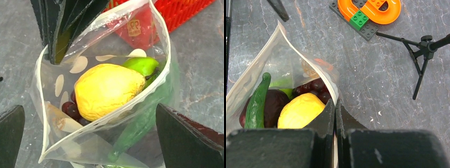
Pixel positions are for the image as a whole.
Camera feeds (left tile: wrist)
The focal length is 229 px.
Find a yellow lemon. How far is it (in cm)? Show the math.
Location: (108, 89)
Edge pixels: (76, 103), (136, 71)
Apparent size = sqrt((136 - 76)^2 + (103 - 71)^2) = 68 px
True size ≈ 8.2 cm
Distance from the camera = focal length * true size / apparent size = 229 * 8.2 / 68 = 27.6 cm
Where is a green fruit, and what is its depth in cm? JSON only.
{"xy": [141, 65], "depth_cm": 30.4}
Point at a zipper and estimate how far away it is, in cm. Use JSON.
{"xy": [129, 103], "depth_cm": 19.3}
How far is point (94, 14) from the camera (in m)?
0.211
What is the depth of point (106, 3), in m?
0.207
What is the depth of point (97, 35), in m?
0.262
